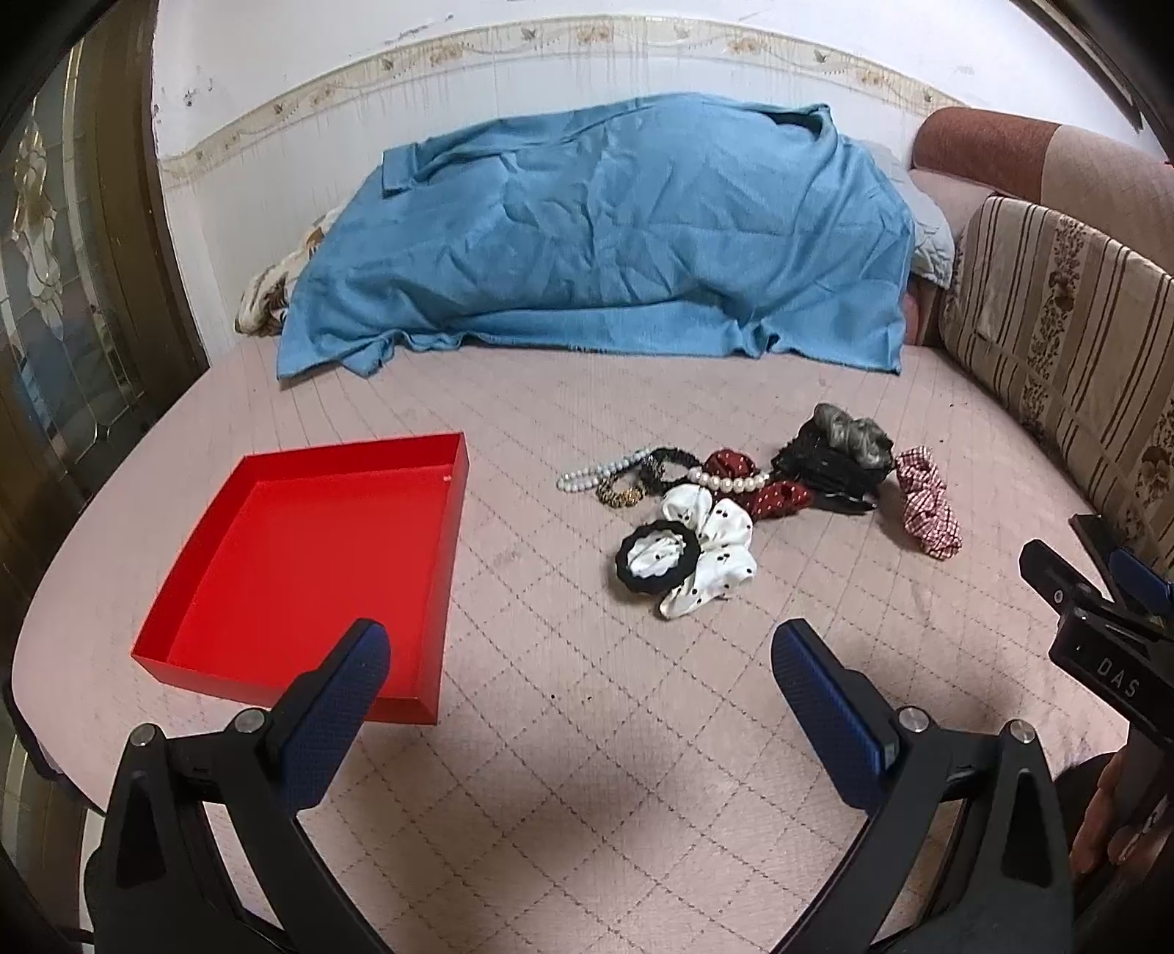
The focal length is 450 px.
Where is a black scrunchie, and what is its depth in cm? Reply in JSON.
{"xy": [666, 581], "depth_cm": 24.7}
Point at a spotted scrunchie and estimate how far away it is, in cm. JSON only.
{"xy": [931, 525], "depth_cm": 26.6}
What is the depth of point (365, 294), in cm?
55.9
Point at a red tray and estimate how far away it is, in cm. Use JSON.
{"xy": [312, 541], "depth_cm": 30.8}
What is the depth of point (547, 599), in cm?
27.8
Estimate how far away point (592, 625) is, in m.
0.262
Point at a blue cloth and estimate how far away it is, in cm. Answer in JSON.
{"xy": [682, 223], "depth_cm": 50.0}
